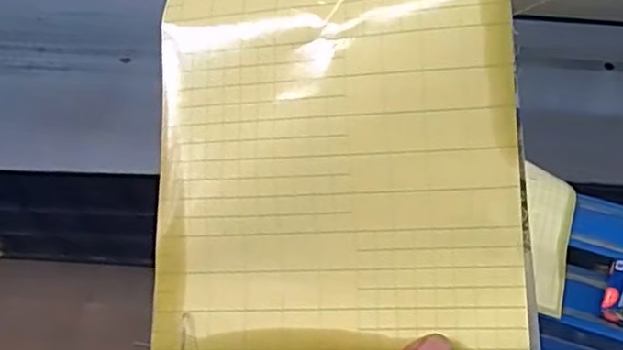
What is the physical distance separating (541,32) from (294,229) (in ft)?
3.95

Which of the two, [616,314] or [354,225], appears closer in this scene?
[354,225]

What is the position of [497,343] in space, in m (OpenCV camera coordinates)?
(0.092, 0.083, 0.309)

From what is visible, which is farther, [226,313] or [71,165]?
[71,165]

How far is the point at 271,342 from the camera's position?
13.35 inches

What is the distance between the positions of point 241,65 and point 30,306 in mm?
1423

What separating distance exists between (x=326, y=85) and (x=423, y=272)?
108mm

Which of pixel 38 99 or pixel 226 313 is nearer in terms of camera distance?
pixel 226 313

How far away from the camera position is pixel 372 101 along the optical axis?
0.31 meters

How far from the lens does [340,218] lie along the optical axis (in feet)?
1.08

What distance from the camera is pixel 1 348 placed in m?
1.53

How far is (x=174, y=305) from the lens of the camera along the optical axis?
35.5 cm

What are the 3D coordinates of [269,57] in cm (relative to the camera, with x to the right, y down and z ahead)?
(-2.2, -6.3, 33.6)

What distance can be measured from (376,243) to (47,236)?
4.671 ft

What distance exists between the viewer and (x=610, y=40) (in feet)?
4.46

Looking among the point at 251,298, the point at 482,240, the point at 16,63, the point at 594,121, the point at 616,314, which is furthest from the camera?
the point at 16,63

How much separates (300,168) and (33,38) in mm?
1341

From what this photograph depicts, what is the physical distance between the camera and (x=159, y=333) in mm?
353

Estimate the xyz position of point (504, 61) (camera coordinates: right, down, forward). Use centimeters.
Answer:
(9.3, -5.5, 29.3)

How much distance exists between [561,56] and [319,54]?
1219mm

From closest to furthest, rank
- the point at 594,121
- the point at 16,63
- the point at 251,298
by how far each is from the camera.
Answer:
the point at 251,298, the point at 594,121, the point at 16,63

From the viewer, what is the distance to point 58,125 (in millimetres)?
1479

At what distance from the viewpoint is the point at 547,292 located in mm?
684
